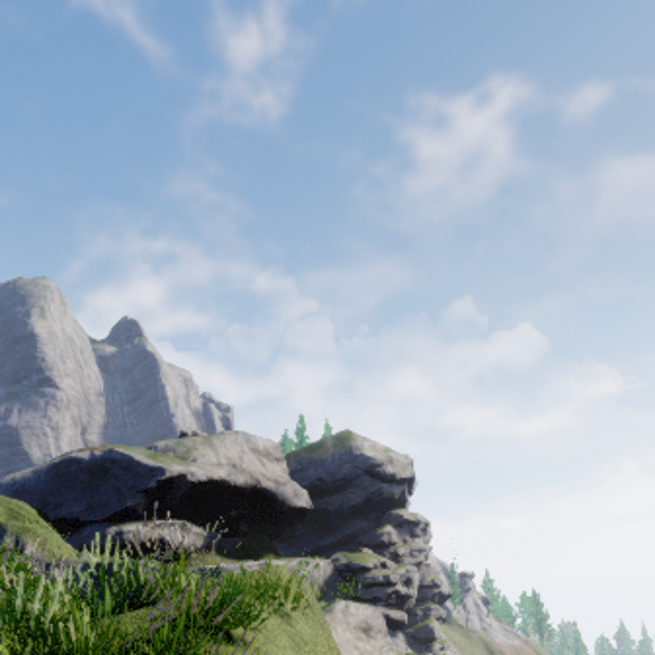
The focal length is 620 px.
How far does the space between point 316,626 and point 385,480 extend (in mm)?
60491

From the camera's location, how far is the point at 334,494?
227ft

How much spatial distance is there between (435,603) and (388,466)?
66.1 feet

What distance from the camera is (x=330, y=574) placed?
6080 centimetres

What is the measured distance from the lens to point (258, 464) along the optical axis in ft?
200

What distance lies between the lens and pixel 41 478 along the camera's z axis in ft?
172

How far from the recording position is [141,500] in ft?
163

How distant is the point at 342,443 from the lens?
72.8 meters

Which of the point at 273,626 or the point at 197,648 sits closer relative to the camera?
the point at 197,648

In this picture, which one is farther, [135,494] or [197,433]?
[197,433]

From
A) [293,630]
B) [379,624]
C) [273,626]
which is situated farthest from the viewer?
[379,624]

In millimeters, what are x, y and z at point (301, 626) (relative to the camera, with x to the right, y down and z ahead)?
(-425, 5356, 10515)

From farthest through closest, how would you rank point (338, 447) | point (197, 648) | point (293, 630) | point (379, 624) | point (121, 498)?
point (338, 447) > point (121, 498) > point (379, 624) > point (293, 630) > point (197, 648)

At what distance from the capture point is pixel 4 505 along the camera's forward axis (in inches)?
1764

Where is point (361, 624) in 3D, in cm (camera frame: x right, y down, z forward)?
(84, 713, 1397)

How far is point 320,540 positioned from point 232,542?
13.2 meters

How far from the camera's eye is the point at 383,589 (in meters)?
61.7

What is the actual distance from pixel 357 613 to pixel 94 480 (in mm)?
42888

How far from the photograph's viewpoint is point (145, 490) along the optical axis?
4991 centimetres

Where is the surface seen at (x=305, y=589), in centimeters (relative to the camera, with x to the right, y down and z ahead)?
(-42, 555, 1245)

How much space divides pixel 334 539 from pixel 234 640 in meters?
65.0

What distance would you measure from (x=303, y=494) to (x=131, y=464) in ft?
59.8
